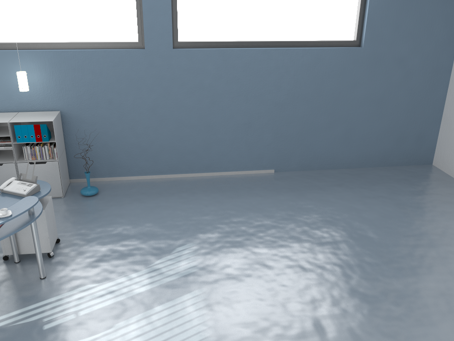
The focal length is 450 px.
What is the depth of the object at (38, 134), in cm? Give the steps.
Edges: (36, 124), (39, 142)
Actual size ~ 24.6 cm
Size in the image = sqrt((39 - 36)**2 + (142 - 124)**2) = 18 px
Depth = focal length * actual size / size in the image = 450 * 24.6 / 18 = 615.0 cm
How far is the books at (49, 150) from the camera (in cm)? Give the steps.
Edges: (49, 142), (50, 159)
Actual size ~ 23.6 cm
Size in the image = sqrt((50 - 49)**2 + (159 - 142)**2) = 17 px
Depth = focal length * actual size / size in the image = 450 * 23.6 / 17 = 624.7 cm
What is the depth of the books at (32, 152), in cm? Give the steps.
Edges: (32, 143), (32, 160)
Actual size ~ 23.9 cm
Size in the image = 160 - 143 = 17 px
Depth = focal length * actual size / size in the image = 450 * 23.9 / 17 = 632.6 cm
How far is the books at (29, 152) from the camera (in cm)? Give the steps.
Edges: (30, 144), (29, 160)
Actual size ~ 22.6 cm
Size in the image = sqrt((30 - 29)**2 + (160 - 144)**2) = 16 px
Depth = focal length * actual size / size in the image = 450 * 22.6 / 16 = 635.6 cm
